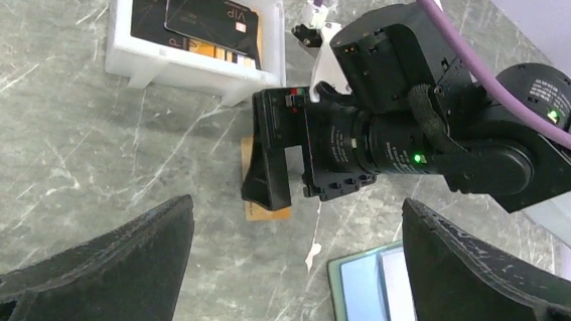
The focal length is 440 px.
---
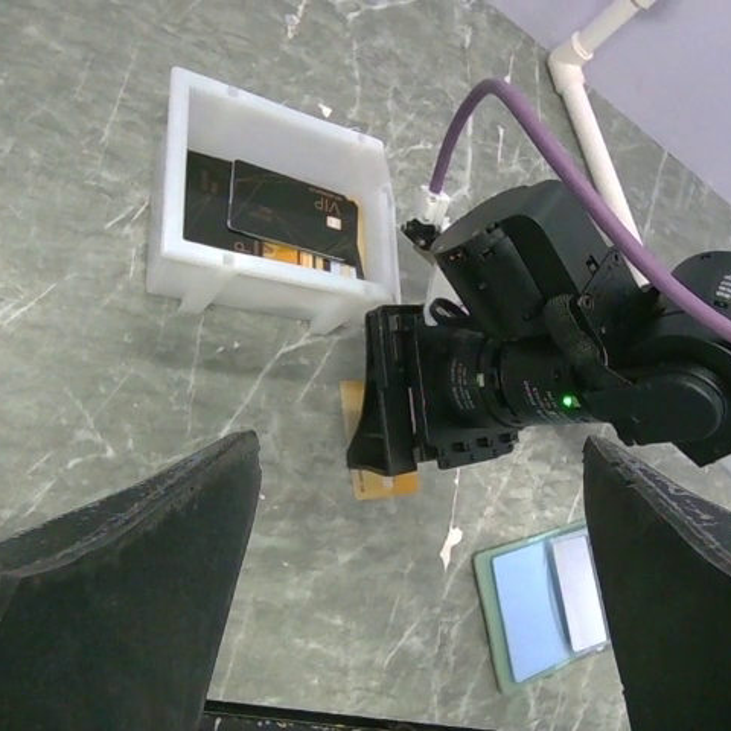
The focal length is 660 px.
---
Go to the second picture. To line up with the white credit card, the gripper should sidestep right.
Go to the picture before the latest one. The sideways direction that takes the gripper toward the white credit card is right.
